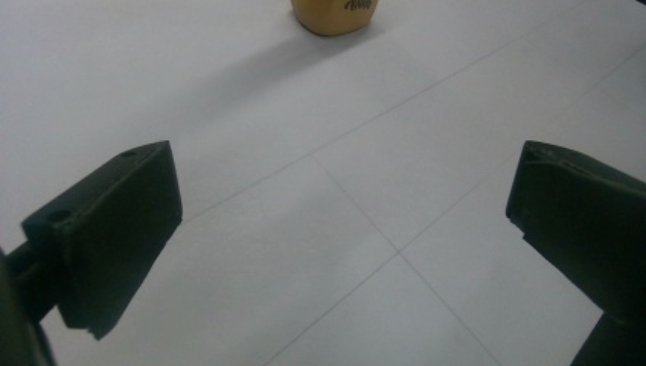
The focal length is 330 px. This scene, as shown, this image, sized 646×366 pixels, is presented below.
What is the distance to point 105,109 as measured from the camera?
0.777 feet

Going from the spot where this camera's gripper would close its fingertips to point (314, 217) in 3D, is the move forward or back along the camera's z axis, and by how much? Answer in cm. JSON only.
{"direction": "forward", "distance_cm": 10.8}

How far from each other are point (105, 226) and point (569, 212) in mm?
92

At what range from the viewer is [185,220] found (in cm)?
20.1

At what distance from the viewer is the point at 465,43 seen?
35.0 cm

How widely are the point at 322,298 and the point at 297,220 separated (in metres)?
0.051

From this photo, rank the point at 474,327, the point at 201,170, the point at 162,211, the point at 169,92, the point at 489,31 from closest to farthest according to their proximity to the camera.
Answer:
the point at 162,211
the point at 474,327
the point at 201,170
the point at 169,92
the point at 489,31

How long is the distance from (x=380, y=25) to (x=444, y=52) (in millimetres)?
72

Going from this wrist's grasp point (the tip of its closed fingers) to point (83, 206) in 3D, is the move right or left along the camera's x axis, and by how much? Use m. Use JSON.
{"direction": "left", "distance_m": 0.047}

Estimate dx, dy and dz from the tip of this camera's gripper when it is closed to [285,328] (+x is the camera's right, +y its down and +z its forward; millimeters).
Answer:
(-25, 83, 69)

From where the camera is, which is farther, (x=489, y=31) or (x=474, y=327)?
(x=489, y=31)

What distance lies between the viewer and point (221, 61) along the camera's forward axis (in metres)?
0.281

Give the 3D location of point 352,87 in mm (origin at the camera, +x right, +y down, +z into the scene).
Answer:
(26, -83, 288)

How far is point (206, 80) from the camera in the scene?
267 mm

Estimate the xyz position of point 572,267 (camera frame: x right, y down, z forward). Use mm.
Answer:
(53, 18, 70)

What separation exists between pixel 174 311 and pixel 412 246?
145 mm

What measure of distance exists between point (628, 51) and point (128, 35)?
0.540 metres

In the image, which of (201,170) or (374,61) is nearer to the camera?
(201,170)

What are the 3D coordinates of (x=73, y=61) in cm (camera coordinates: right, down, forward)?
(-19.5, -9.5, 25.6)

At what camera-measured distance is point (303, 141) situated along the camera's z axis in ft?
0.816

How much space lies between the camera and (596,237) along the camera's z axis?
0.064 m

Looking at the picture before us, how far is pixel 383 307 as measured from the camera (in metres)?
0.191

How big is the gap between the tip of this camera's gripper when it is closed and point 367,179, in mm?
134

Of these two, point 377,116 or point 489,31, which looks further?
point 489,31

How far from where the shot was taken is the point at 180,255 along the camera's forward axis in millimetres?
189

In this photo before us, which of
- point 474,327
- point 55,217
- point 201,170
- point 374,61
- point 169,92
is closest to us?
point 55,217
